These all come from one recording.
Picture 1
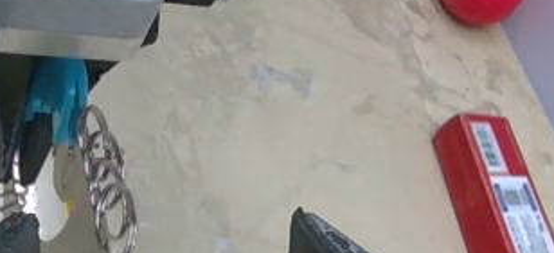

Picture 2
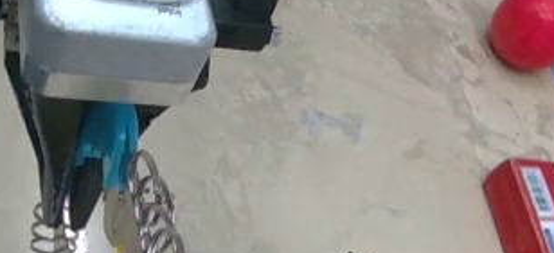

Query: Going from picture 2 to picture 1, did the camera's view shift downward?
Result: yes
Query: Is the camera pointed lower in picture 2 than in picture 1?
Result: no
